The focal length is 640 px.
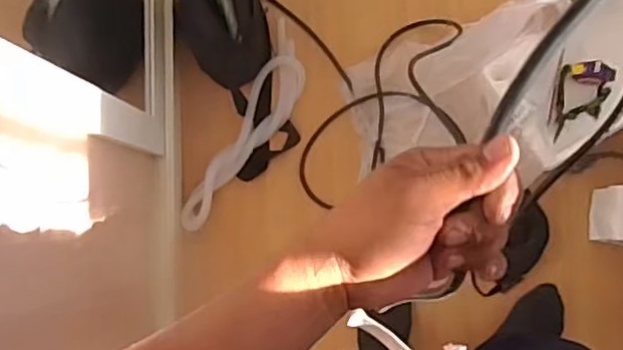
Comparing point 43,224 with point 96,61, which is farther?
point 96,61

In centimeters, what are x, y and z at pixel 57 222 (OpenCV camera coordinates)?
(-36.6, 6.8, 89.7)

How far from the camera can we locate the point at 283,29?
54.75 inches

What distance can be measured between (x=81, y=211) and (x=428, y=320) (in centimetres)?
74.5

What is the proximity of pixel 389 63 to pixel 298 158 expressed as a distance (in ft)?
0.902

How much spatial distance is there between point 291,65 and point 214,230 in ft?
1.277

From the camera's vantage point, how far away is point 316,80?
1383 millimetres

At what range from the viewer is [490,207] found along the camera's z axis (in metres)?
0.356

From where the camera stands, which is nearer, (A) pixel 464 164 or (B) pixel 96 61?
(A) pixel 464 164

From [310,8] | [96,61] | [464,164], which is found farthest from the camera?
[310,8]

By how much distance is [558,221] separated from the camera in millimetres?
1323

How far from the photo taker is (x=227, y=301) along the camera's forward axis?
0.367m

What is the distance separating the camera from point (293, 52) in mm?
1391

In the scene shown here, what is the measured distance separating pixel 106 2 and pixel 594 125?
99.1 centimetres

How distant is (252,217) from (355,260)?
3.358 feet

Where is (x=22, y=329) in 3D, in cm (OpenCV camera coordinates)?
(-35.8, 19.1, 76.3)

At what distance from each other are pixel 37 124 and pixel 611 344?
3.722 feet

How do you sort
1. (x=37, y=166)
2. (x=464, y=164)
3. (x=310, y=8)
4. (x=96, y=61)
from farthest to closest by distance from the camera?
(x=310, y=8) → (x=96, y=61) → (x=37, y=166) → (x=464, y=164)

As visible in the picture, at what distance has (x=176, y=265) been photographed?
1327mm

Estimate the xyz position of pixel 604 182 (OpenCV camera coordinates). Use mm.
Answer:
(575, 15, 1312)

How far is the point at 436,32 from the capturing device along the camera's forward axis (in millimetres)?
1335

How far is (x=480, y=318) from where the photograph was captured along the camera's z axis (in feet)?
4.316

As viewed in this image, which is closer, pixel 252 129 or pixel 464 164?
pixel 464 164
